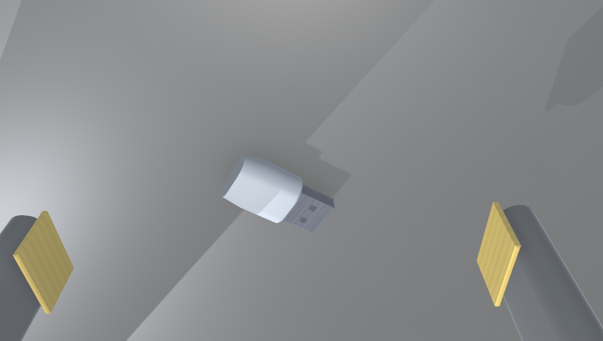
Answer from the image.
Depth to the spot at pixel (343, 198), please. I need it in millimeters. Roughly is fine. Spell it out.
one hundred forty-four millimetres
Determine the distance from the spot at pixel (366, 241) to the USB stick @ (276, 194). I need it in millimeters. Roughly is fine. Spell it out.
forty-two millimetres
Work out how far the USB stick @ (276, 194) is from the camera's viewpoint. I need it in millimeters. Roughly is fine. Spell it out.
one hundred thirty millimetres
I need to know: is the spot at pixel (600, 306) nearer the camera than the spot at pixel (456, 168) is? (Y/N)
N
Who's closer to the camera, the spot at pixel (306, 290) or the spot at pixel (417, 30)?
the spot at pixel (417, 30)
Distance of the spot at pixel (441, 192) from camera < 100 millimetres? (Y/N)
N
